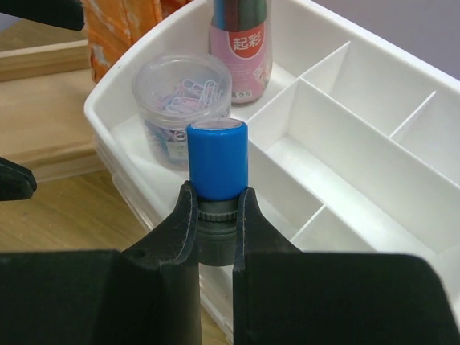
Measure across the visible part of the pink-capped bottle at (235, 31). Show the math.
True span ≈ 3.9 cm
Opposite edges: (209, 31), (270, 31)
Span in pixels = 270 - 209 = 61 px
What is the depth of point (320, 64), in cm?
19.9
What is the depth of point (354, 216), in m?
0.197
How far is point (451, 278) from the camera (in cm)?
14.2
